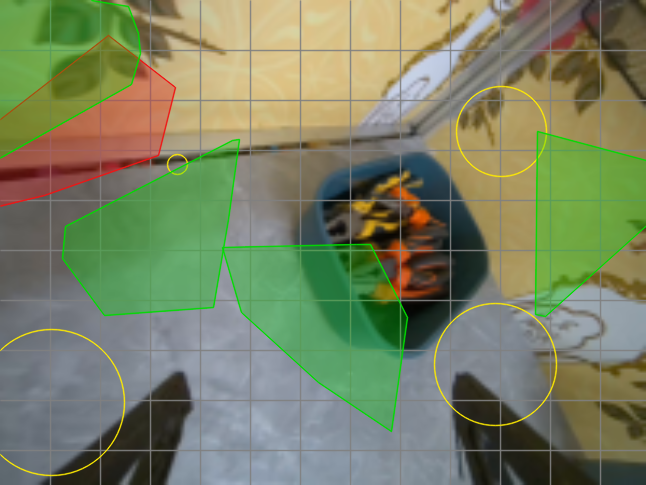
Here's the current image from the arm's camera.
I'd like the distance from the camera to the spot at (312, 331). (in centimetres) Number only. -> 25.0
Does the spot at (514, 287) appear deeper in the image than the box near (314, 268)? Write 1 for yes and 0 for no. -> 1
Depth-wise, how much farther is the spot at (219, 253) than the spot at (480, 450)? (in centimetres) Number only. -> 14.1
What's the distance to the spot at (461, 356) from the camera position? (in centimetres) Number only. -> 35.3
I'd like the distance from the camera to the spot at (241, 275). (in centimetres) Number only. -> 23.2
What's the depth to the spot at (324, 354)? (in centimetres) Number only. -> 24.9
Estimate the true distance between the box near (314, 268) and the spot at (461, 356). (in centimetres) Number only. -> 24.0
